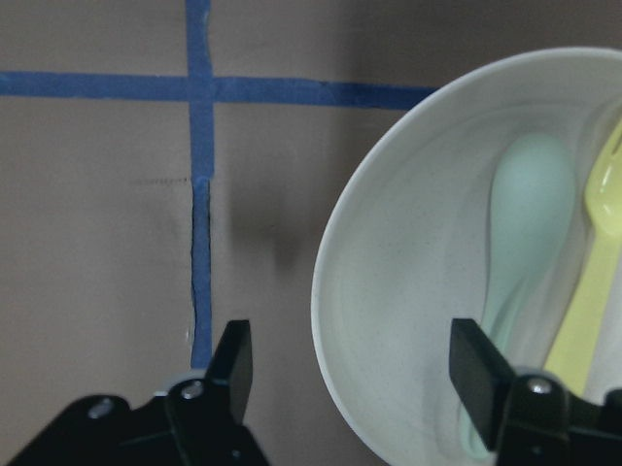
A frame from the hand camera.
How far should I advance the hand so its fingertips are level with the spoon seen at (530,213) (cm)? 3.3
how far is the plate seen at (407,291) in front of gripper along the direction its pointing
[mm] 47
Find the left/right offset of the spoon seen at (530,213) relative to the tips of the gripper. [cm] right by 7.2
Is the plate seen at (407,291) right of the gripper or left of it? right
